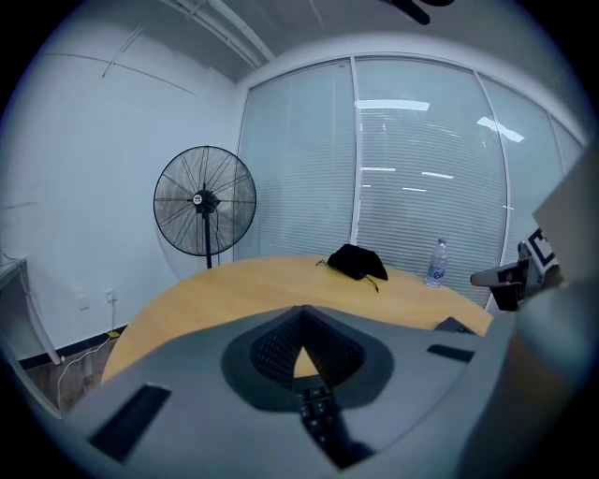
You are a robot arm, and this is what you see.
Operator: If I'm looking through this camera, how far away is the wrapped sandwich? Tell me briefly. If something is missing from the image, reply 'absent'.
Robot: absent
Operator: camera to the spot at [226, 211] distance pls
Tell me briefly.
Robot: The spot at [226, 211] is at a depth of 95 cm.
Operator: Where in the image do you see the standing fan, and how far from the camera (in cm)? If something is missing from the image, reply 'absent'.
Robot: [206, 202], 86 cm
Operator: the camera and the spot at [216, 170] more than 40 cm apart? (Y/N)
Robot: Y
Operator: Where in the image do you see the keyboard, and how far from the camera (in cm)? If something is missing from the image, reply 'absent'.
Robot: absent
